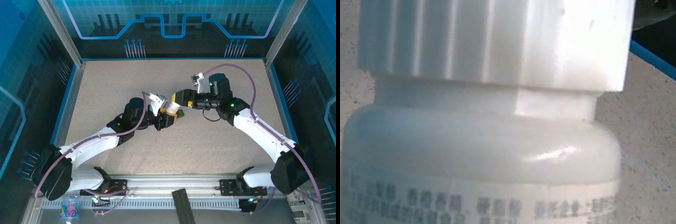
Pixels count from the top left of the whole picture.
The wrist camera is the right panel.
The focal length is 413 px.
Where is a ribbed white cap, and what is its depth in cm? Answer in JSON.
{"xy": [494, 9], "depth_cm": 5.2}
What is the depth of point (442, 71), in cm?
5.3
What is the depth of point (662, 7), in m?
0.125
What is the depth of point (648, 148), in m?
0.466
